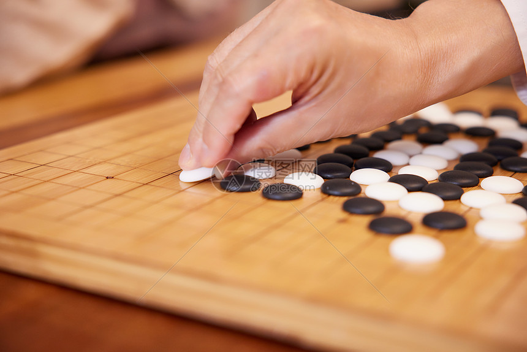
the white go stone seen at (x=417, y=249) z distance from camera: 0.322 meters
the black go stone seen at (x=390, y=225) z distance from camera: 0.343 meters
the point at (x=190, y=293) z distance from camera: 0.316 meters
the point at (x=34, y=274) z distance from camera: 0.345 meters
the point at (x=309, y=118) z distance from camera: 0.395 meters
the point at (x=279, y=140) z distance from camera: 0.398 meters
